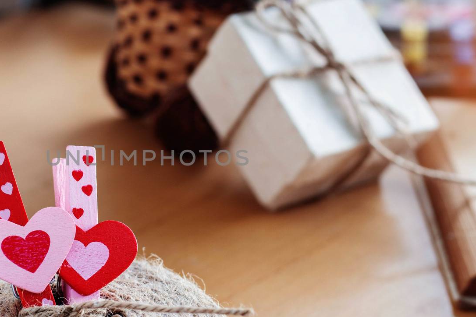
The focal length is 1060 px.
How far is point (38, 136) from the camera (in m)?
0.361
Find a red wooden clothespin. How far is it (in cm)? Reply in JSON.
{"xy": [6, 203], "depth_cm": 20.8}
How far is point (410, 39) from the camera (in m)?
0.416
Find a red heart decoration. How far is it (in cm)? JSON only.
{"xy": [95, 255], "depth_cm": 21.0}
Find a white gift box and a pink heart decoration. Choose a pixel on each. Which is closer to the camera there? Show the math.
White gift box: at (313, 106), depth ≈ 30.3 cm
Pink heart decoration: at (26, 234), depth ≈ 20.6 cm
Comparison: 20.6 < 30.3
Closer: pink heart decoration
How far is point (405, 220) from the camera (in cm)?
31.1
